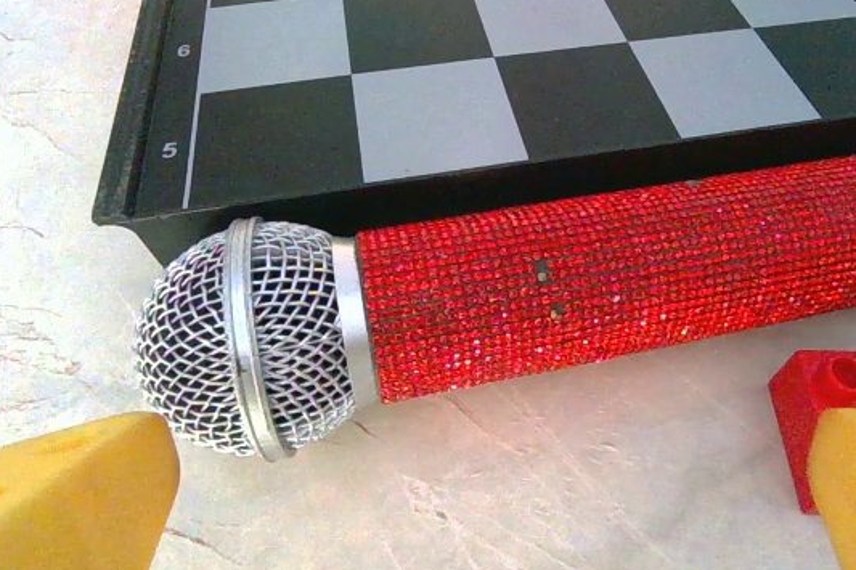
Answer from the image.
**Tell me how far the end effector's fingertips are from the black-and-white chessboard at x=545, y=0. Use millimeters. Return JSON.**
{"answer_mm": 144}

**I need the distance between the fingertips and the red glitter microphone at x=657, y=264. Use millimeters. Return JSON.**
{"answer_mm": 61}

